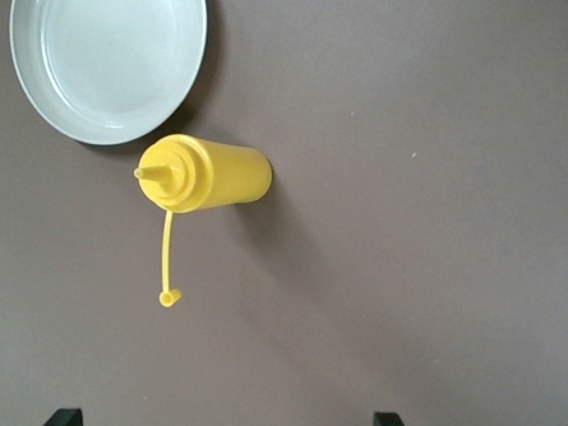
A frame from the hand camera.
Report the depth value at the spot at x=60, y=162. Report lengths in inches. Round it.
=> It's about 19in away.
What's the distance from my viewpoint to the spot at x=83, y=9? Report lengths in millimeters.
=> The depth is 454mm.
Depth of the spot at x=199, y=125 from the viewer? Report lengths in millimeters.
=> About 440mm.
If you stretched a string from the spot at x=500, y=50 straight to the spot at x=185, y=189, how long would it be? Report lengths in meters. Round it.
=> It comes to 0.26m.
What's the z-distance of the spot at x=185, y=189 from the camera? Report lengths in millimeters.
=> I'd estimate 287mm.
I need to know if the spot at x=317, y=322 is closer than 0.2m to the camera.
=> no
